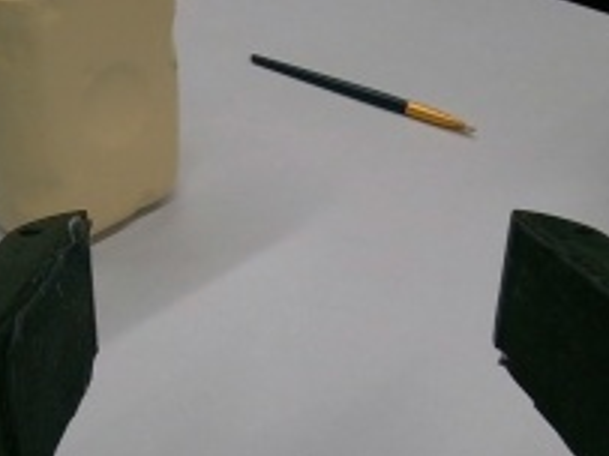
does the camera sit more than 300 mm from the spot at column 76, row 451
=> nope
Between the spot at column 244, row 295 and the spot at column 64, row 97, what's closest to the camera?
=> the spot at column 64, row 97
Let me check the distance from the spot at column 100, row 1 to the spot at column 244, row 295.
=> 121 mm
Tell me how far into the scene the spot at column 100, row 1 sits, measured from the camera.
=> 220 mm
